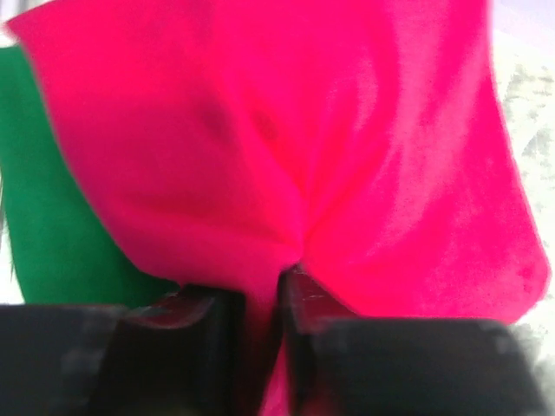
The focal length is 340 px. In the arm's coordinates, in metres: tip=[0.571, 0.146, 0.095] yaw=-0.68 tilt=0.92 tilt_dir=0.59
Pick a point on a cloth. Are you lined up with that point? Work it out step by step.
Cloth: pixel (241, 140)
Where the gripper would land if it went straight down: (262, 250)
Error right in the image: about -0.015 m
Error up in the image: about 0.043 m
Image right, in the arm's axes = (cos(yaw), sin(yaw)) = (cos(-0.68), sin(-0.68)) = (0.778, -0.629)
Image up, in the arm's axes = (-sin(yaw), cos(yaw)) = (0.629, 0.778)
Move = error right * image right + error up * image up = -0.015 * (0.778, -0.629) + 0.043 * (0.629, 0.778) = (0.015, 0.043) m
New position = tip + move = (0.571, 0.146) + (0.015, 0.043) = (0.586, 0.189) m
Distance to move = sqrt(0.015^2 + 0.043^2) = 0.046 m
Lined up (within 0.02 m)? 0.046 >= 0.02, so no
